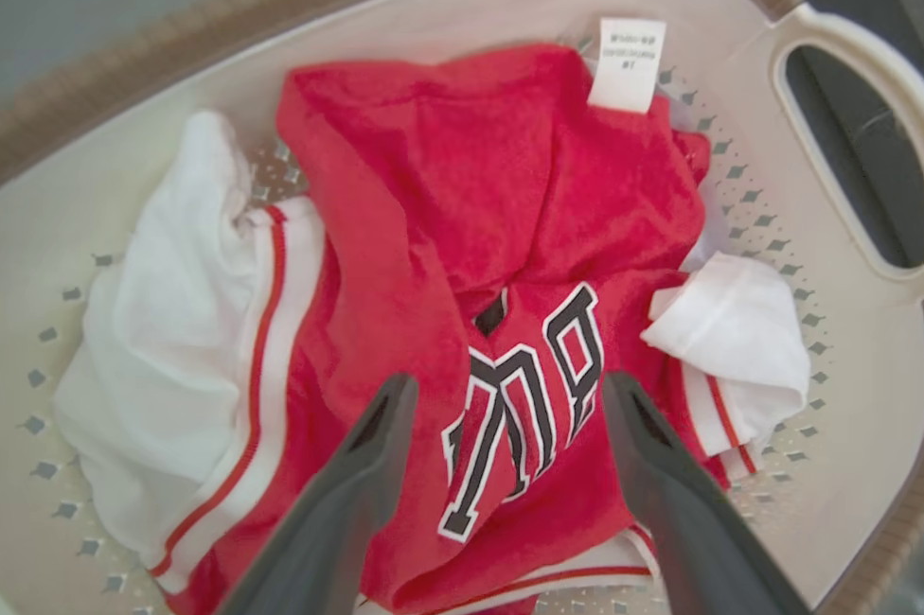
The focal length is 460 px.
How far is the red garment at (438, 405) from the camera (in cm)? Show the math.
Real size ≈ 17.9 cm
Edge pixels: (434, 607), (445, 64)
Size in the image = √((445 − 434)² + (607 − 64)²) = 543 px
Depth = focal length × real size / size in the image = 460 × 17.9 / 543 = 15.2 cm
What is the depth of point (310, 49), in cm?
13.8
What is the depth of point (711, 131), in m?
0.195
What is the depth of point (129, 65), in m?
0.108
